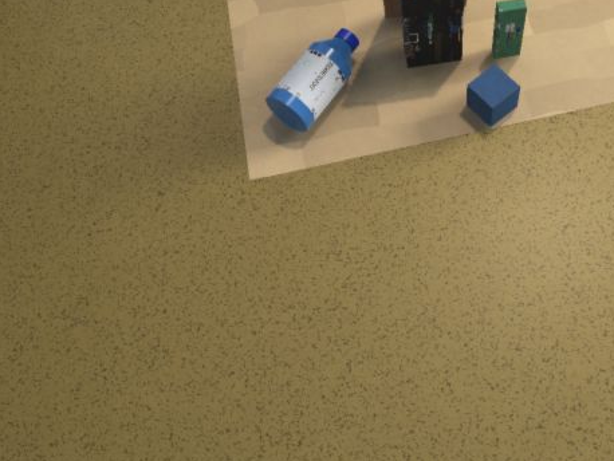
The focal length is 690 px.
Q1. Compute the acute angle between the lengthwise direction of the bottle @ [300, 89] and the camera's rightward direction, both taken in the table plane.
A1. Approx. 53 deg

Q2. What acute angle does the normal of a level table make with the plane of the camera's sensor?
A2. Approx. 66 deg

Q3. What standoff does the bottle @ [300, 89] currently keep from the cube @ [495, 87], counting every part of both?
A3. Approx. 14 centimetres

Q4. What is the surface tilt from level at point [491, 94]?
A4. Approx. 1 deg

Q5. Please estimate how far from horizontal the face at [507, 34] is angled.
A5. Approx. 90 deg

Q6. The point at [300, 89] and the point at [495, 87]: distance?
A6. Approx. 22 centimetres

